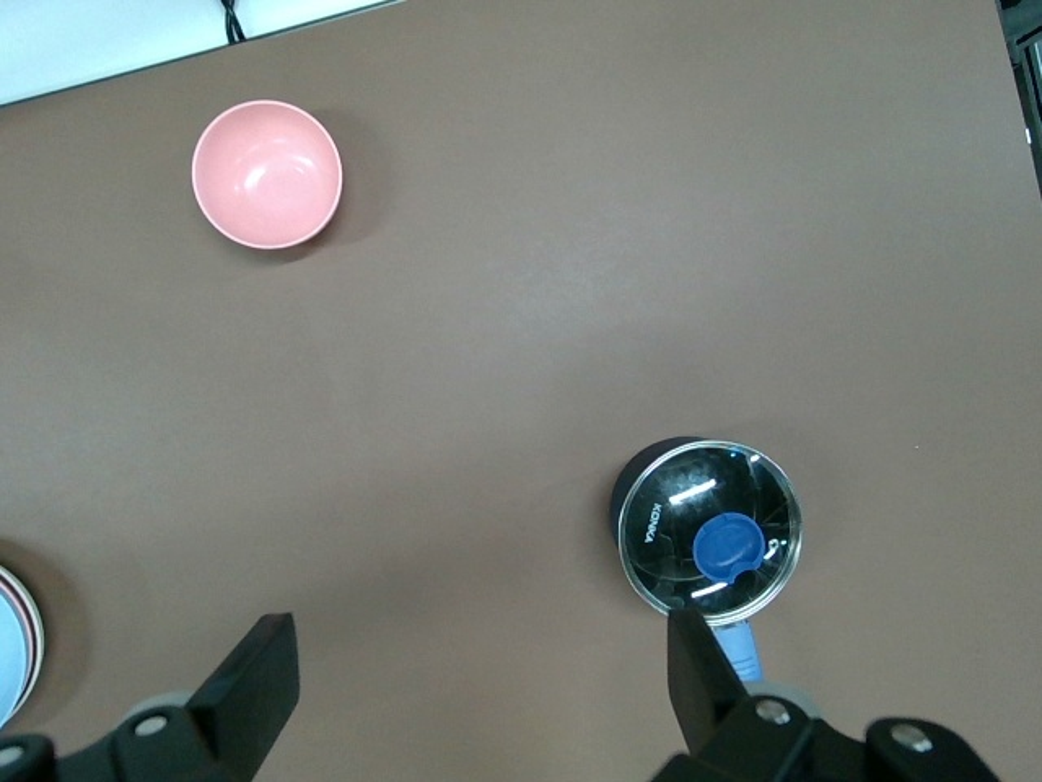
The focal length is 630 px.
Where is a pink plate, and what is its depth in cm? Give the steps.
Location: (266, 163)
Edge pixels: (192, 174), (341, 174)
Apparent size = 341 - 192 = 149 px
Physical size ≈ 13.8 cm
Distance from the camera = focal length · physical size / apparent size = 630 · 13.8 / 149 = 58.3 cm
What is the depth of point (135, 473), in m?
0.639
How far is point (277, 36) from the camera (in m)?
0.626
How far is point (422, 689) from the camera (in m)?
0.657
